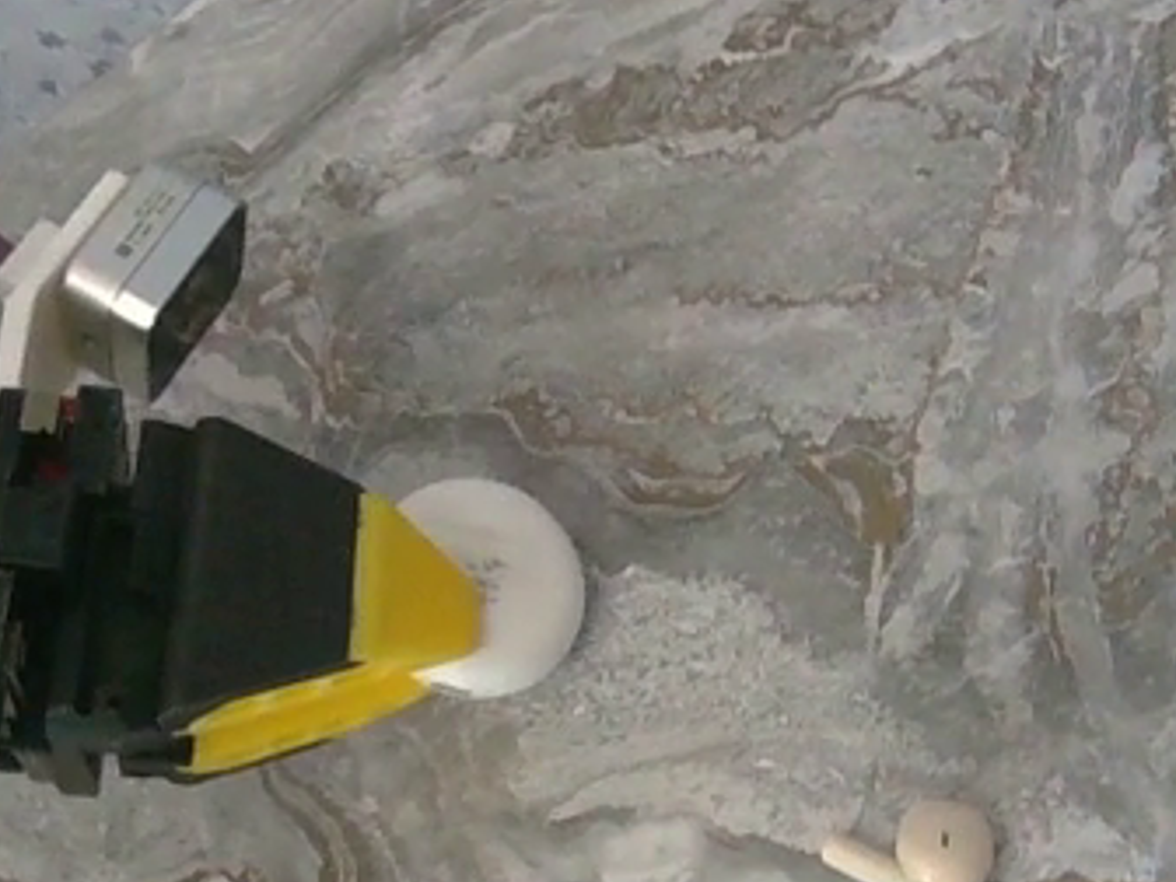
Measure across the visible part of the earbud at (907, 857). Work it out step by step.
Real size ~ 3.0 cm
Edges: (824, 857), (992, 857)
Size in the image = 992 - 824 = 168 px
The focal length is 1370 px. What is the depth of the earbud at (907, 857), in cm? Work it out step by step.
Depth = focal length * real size / size in the image = 1370 * 3.0 / 168 = 24.5 cm
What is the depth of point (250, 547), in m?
0.26
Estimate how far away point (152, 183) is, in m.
0.30
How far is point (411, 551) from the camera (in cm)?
27.2
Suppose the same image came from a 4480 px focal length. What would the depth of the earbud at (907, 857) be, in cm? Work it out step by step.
Depth = focal length * real size / size in the image = 4480 * 3.0 / 168 = 80.0 cm
